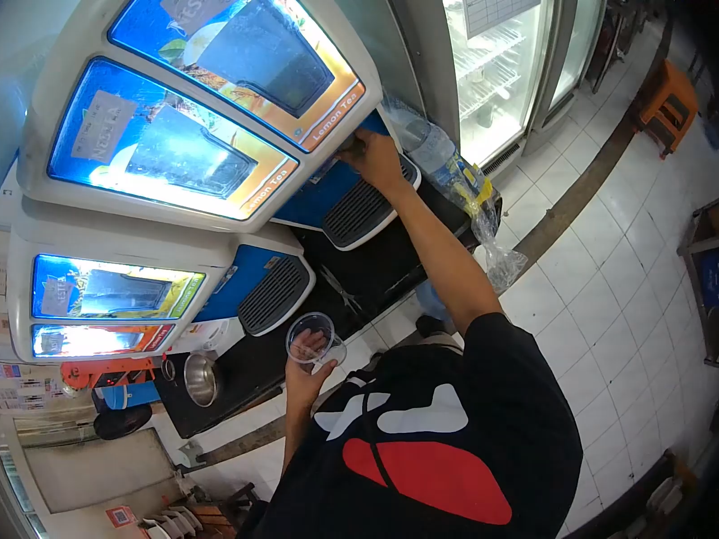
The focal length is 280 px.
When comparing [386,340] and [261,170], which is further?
[386,340]

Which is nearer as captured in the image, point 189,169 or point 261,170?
point 189,169

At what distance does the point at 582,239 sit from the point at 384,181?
55.98 inches

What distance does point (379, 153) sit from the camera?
0.399m

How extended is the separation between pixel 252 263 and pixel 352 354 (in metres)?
0.955

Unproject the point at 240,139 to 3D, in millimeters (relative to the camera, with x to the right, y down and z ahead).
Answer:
(-111, -125, 227)

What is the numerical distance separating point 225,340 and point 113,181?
2.536 ft

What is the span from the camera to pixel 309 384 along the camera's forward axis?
1.417 feet

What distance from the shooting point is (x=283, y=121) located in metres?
0.243

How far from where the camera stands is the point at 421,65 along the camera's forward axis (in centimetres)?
40.3

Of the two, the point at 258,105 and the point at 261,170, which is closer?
the point at 258,105

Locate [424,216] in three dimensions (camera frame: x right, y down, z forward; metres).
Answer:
(0.096, -0.077, 0.394)

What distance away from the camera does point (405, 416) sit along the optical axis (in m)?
0.333

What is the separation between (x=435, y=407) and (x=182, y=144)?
403 millimetres

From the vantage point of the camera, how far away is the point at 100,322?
0.249 metres

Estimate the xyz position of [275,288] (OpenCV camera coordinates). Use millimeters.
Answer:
(-216, 51, 692)

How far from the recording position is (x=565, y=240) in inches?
47.01

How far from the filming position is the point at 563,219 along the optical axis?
1.213 metres

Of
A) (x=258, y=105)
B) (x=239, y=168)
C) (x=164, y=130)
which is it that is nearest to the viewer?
(x=164, y=130)

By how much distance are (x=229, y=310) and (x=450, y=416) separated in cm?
65.3

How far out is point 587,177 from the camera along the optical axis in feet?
3.791

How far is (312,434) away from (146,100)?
45.5cm

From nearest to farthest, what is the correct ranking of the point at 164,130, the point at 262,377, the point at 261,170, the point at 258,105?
the point at 164,130 → the point at 258,105 → the point at 261,170 → the point at 262,377
